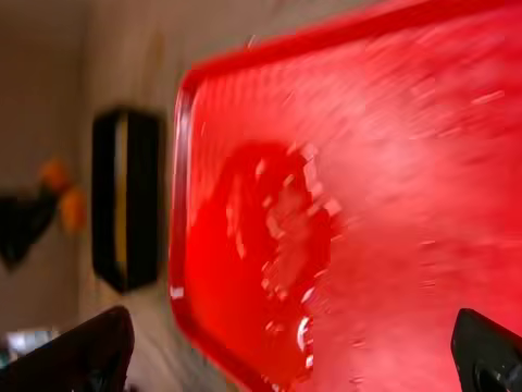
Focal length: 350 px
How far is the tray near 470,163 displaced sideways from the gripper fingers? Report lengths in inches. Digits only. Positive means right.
3.6

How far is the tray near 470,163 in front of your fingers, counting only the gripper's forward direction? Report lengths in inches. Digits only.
4.0

